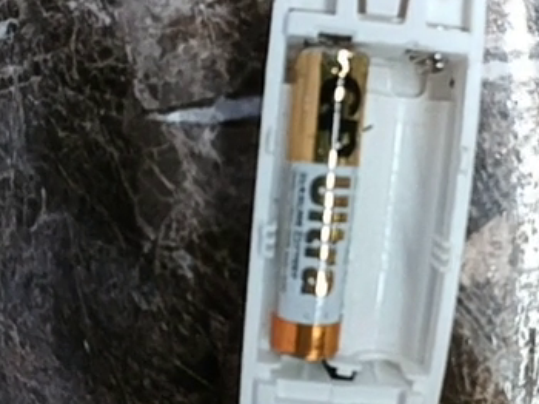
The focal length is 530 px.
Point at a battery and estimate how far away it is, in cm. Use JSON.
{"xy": [327, 74], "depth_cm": 6.9}
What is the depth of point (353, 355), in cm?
7.4
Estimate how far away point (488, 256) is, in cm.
9.2
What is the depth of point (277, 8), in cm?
6.8
